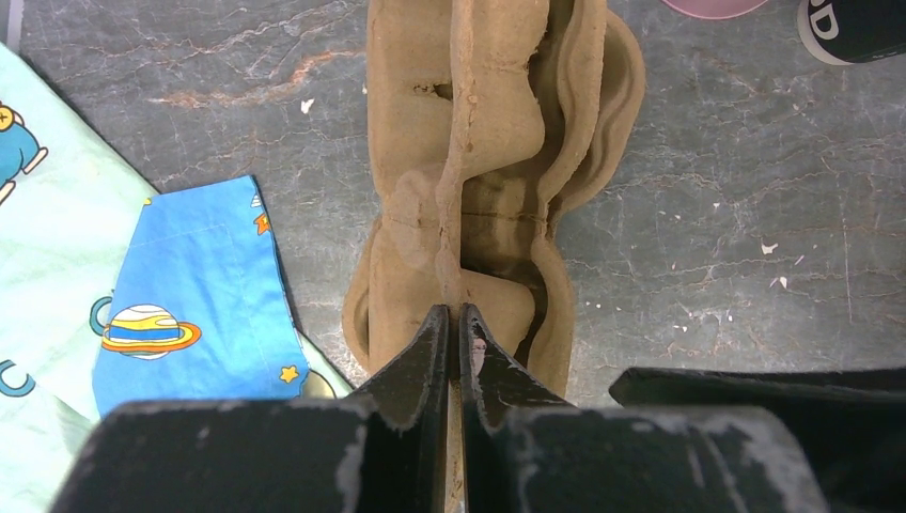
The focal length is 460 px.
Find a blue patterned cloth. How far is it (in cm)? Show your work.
Location: (199, 342)
Endpoints: (92, 326), (281, 284)
Size in pixels = √((281 - 92)² + (326 - 284)²) = 194 px
True size ≈ 12.7 cm
Distance = focal length · true size / size in pixels = 460 · 12.7 / 194 = 30.1 cm
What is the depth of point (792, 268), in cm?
30.5
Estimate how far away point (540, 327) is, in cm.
23.6
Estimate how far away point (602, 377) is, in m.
0.313
